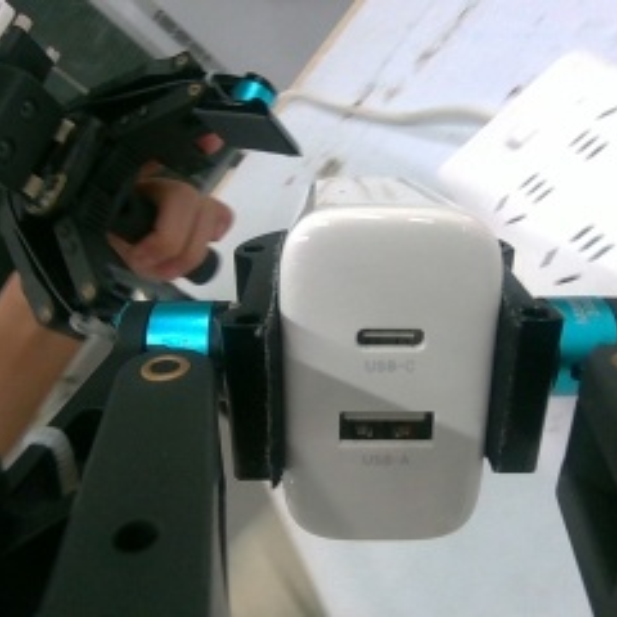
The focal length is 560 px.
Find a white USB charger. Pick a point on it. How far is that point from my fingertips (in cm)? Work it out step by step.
Where the fingertips would meet: at (367, 340), depth ≈ 11.2 cm
White USB charger: at (392, 374), depth ≈ 9.1 cm
Ahead = object depth − fingertip depth = 9.1 − 11.2 = -2.1 cm
Right of the fingertips ≈ 0.2 cm
Down from the fingertips ≈ 0.4 cm
Straight-line distance = √(ahead² + right² + down²) = √((-2.1)² + 0.2² + 0.4²) = 2.1 cm
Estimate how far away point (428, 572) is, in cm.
21.4
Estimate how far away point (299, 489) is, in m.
0.098
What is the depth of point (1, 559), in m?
0.057
